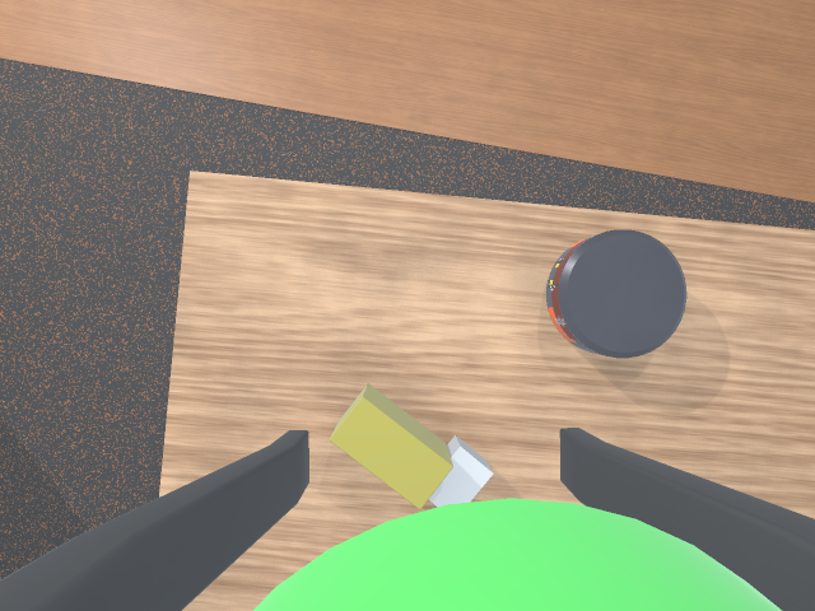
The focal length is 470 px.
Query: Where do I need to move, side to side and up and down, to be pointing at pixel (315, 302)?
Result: 0.075 m to the left, 0.056 m up
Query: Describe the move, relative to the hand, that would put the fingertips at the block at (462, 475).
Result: 0.028 m to the right, 0.059 m down, 0.144 m forward
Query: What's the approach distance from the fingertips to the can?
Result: 0.139 m
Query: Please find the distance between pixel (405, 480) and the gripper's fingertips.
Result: 0.131 m
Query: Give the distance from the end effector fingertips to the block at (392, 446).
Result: 0.125 m
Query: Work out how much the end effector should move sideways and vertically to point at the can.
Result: 0.127 m to the right, 0.061 m up
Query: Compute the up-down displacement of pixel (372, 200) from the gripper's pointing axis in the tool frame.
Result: 0.129 m up
